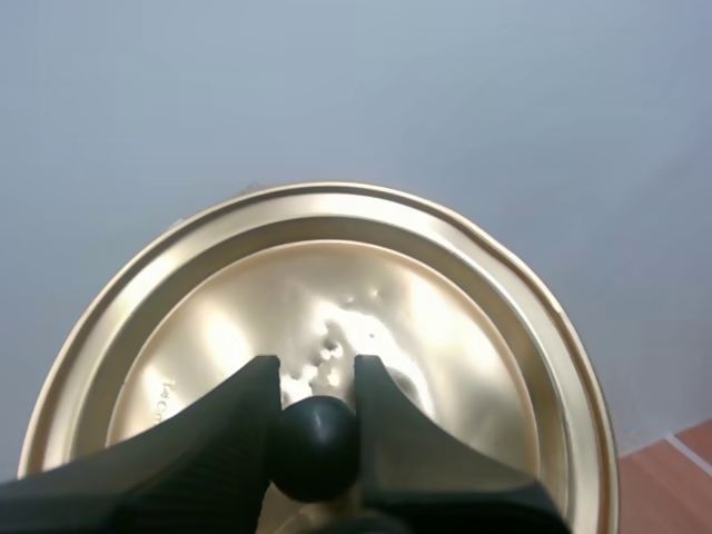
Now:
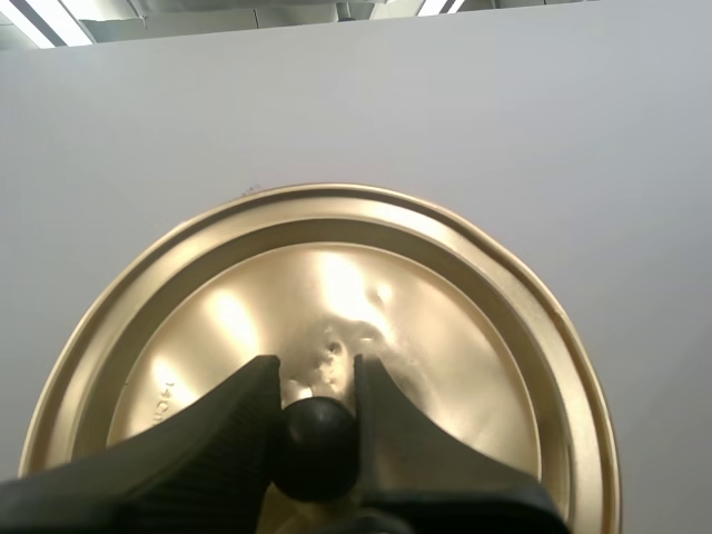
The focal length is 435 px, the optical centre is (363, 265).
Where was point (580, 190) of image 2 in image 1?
out of view
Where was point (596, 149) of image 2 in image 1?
out of view
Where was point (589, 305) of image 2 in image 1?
[628, 21]
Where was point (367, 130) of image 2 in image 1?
out of view
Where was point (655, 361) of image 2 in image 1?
[688, 113]
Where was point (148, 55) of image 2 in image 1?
out of view
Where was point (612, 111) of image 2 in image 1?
out of view
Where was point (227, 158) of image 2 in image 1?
out of view
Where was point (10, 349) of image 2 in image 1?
out of view
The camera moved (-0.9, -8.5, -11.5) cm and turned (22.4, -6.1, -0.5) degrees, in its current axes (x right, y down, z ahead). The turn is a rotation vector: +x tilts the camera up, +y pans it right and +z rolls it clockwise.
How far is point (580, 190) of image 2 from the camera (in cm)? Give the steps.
Match in image 1: out of view, so can't triangulate
Estimated depth ≈ 41.9 cm
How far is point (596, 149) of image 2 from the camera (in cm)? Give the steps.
Match in image 1: out of view, so can't triangulate
Estimated depth ≈ 41.8 cm
